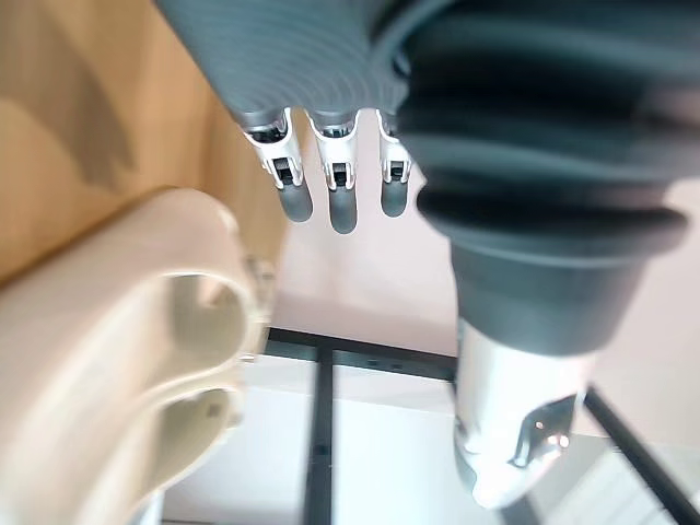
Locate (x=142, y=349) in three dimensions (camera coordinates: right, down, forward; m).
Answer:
(-0.085, 0.031, 0.129)

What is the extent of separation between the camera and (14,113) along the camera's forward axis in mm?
102

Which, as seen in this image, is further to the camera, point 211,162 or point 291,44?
point 211,162

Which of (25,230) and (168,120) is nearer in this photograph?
(25,230)

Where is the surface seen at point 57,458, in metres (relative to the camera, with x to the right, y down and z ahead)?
(-0.094, 0.059, 0.101)

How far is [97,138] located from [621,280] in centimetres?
16.7

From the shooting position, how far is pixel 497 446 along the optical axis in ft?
0.265

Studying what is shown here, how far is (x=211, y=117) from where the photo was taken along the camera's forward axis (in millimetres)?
192

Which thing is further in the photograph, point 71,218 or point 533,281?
point 71,218

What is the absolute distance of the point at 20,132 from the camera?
0.339ft

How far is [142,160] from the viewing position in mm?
150

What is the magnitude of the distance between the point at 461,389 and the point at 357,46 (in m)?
0.072

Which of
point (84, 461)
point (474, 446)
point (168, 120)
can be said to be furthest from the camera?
point (168, 120)

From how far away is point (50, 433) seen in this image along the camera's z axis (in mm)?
95

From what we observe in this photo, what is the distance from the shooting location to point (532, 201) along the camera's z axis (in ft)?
0.147

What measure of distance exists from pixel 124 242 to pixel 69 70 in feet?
0.207

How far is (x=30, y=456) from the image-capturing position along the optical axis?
90 mm

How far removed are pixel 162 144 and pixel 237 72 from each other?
0.135 meters

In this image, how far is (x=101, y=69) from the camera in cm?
12.9

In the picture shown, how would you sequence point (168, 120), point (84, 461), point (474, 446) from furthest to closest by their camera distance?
point (168, 120) > point (84, 461) > point (474, 446)

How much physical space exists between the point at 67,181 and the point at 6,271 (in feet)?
0.118

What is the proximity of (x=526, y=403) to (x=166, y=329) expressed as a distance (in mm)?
136

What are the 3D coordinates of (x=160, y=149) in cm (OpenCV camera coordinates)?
(-9.6, -5.9, 15.9)
